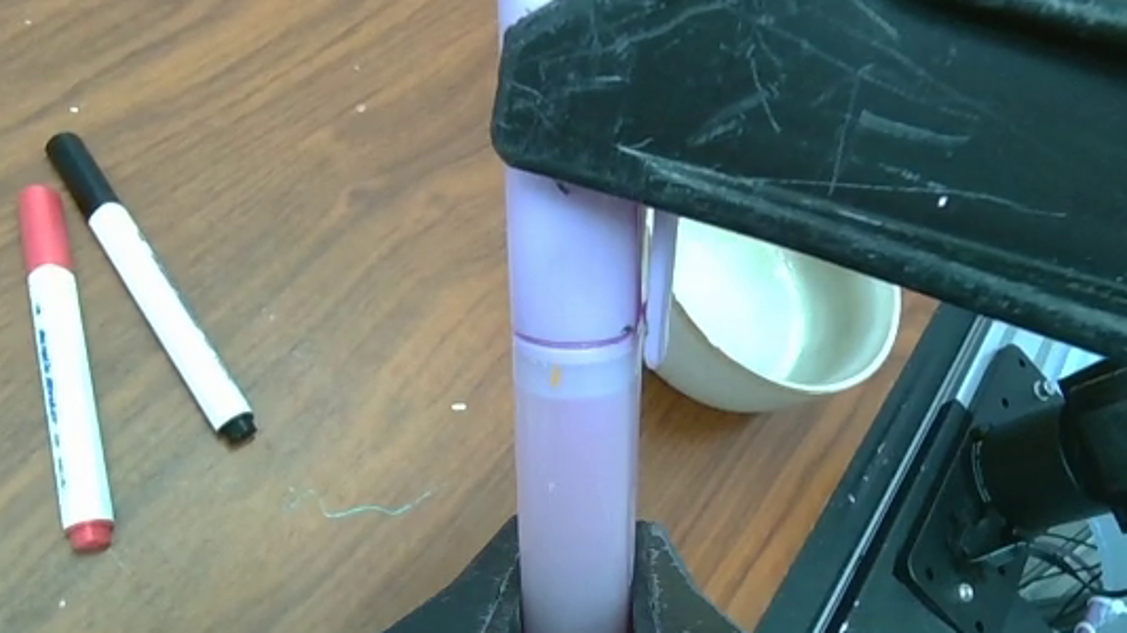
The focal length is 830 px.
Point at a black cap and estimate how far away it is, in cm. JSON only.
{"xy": [66, 150], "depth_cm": 28.0}
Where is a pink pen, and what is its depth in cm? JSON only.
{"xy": [572, 241], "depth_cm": 8.4}
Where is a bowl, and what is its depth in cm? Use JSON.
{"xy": [775, 330], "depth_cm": 42.5}
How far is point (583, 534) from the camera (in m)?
0.100
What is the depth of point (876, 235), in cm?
7.2
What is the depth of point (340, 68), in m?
0.356
